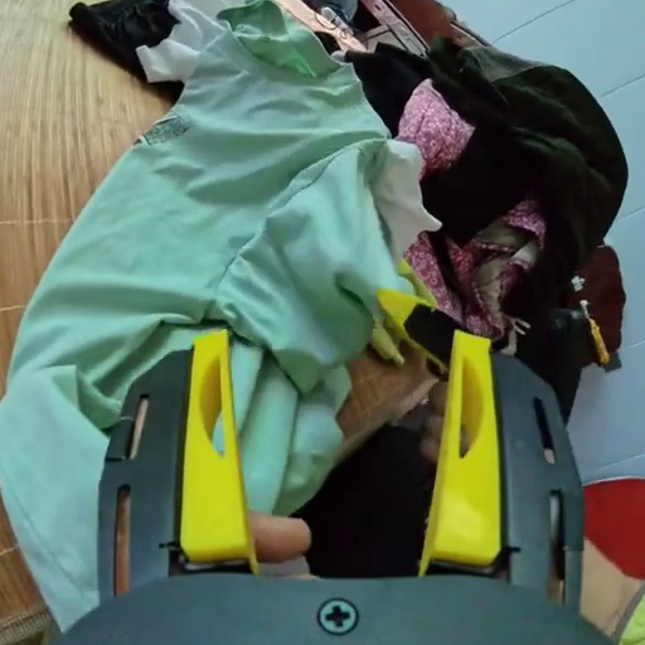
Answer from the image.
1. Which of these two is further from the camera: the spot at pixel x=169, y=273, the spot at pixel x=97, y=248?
In terms of distance to the camera, between the spot at pixel x=169, y=273 and the spot at pixel x=97, y=248 the larger belongs to the spot at pixel x=169, y=273.
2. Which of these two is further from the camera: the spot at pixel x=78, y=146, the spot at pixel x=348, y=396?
In terms of distance to the camera, between the spot at pixel x=78, y=146 and the spot at pixel x=348, y=396 the larger belongs to the spot at pixel x=348, y=396.
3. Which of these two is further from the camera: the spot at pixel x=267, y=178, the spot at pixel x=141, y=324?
In terms of distance to the camera, between the spot at pixel x=267, y=178 and the spot at pixel x=141, y=324 the larger belongs to the spot at pixel x=267, y=178.
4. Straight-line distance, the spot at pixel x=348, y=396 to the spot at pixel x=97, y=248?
The spot at pixel x=348, y=396 and the spot at pixel x=97, y=248 are 31.1 centimetres apart.
